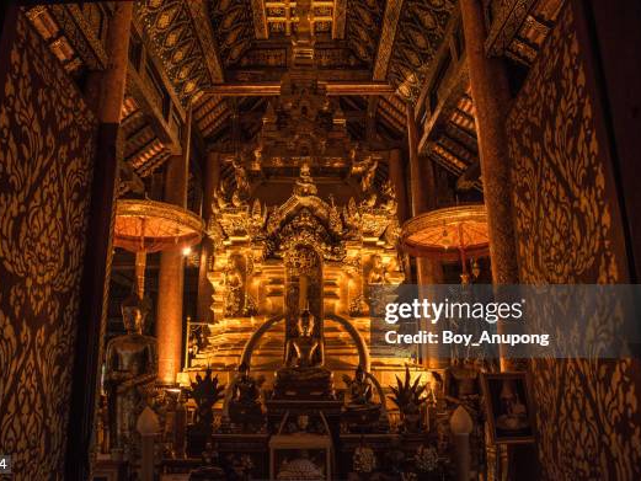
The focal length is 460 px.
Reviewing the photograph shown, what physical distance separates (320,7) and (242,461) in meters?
11.5

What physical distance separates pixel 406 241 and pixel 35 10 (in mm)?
6763

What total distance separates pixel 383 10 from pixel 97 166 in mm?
9708

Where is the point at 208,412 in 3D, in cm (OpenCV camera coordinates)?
(-107, 164, 440)

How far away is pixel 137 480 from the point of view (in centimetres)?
309

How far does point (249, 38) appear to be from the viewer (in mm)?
13087

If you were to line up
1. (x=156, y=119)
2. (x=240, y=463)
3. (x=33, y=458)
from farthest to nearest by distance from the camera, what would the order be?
(x=156, y=119)
(x=240, y=463)
(x=33, y=458)

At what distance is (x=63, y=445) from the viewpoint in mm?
2475

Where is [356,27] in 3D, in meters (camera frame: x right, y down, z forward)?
(0.94, -5.67, 12.43)

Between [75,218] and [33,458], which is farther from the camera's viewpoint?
[75,218]

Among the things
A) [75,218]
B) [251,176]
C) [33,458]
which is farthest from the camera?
[251,176]

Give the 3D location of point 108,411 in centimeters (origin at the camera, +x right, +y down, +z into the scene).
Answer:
(-228, 184, 493)

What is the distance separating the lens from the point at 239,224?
1053 centimetres

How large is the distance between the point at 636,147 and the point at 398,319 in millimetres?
8076

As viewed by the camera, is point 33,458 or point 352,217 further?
point 352,217

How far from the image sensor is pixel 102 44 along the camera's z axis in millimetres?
6555

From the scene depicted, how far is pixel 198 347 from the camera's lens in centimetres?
1052

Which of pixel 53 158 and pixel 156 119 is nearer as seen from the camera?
pixel 53 158

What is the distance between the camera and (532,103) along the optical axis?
2.61 meters

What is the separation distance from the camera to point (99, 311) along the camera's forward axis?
2737mm

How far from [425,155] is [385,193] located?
4.74 feet

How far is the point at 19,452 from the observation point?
2065 mm

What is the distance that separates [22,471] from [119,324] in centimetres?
1576
